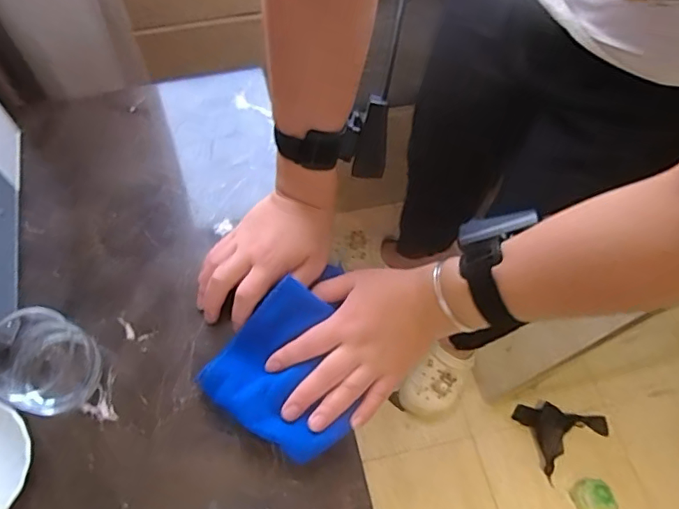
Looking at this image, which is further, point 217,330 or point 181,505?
point 217,330

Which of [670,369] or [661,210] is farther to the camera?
[670,369]

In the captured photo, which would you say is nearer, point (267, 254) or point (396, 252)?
point (267, 254)

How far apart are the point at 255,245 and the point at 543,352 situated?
0.87 metres

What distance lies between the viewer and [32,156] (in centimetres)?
54.0

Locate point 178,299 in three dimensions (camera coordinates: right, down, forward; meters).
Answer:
(-0.150, 0.042, 0.476)

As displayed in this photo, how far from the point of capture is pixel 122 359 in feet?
1.46

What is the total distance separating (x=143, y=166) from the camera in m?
0.54

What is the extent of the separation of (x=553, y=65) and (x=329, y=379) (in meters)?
0.37

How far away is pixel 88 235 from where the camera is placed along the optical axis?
0.50 metres

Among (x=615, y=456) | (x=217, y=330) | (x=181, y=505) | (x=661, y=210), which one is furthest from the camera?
(x=615, y=456)

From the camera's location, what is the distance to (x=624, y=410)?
3.868ft

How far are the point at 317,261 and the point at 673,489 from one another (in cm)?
106.0

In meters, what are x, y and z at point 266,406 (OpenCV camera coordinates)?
(-0.060, 0.125, 0.423)

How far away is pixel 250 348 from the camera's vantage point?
1.415ft

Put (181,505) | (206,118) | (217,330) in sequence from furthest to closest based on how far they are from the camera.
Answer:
1. (206,118)
2. (217,330)
3. (181,505)

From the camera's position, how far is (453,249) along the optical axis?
1.13 metres

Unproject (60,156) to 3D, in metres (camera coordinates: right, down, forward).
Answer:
(-0.304, -0.107, 0.546)

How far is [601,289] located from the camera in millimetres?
342

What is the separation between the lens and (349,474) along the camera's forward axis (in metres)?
0.42

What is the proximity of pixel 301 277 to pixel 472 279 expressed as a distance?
0.479 feet

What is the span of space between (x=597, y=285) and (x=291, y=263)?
235 millimetres

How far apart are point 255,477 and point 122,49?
25.48 inches
